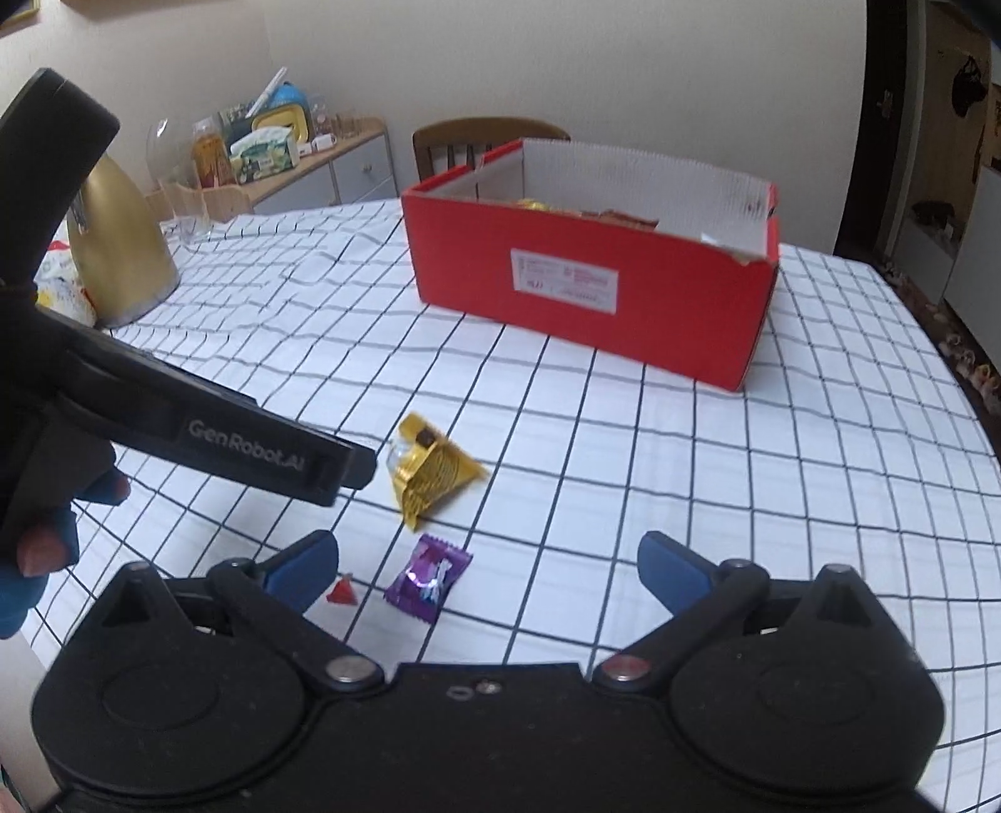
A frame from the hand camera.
The width of the purple packet is 0.9 inches.
The distance separating the purple packet located at (418, 591) and the small snack located at (429, 467) is roughly 2.5 inches.
The small snack located at (429, 467) has a depth from the camera of 9.4 inches.
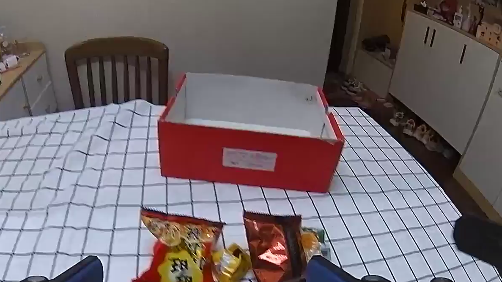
The width of the red box is 10.8 inches.
The distance separating the red-and-yellow chip bag located at (181, 264) and the red box located at (251, 146) is roughly 8.2 inches.
The red-and-yellow chip bag has a depth from the camera of 13.4 inches.
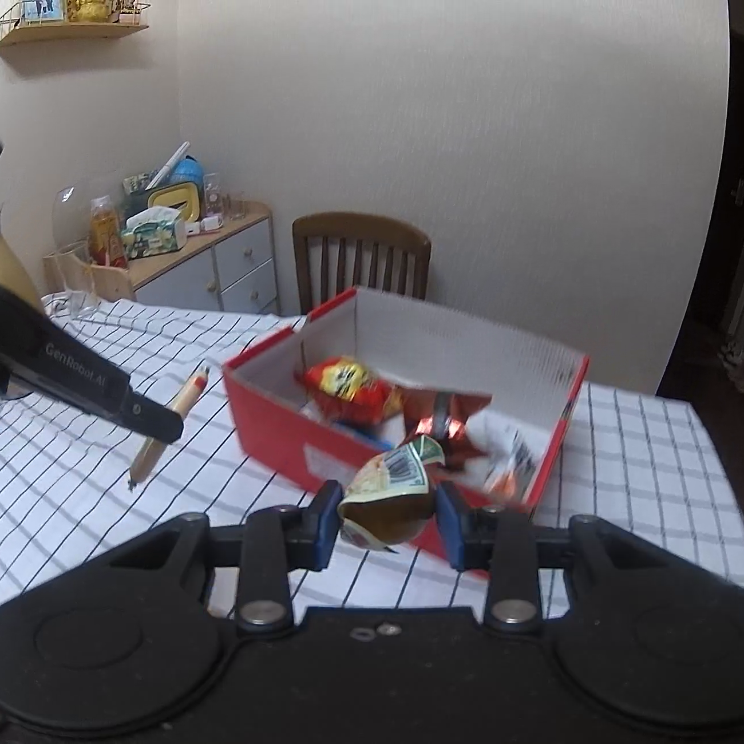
The width of the small snack located at (344, 388) is 2.6 inches.
The distance separating the small snack located at (344, 388) and the red cardboard box located at (420, 344) is roughly 4.4 inches.
The red cardboard box has a depth from the camera of 19.1 inches.
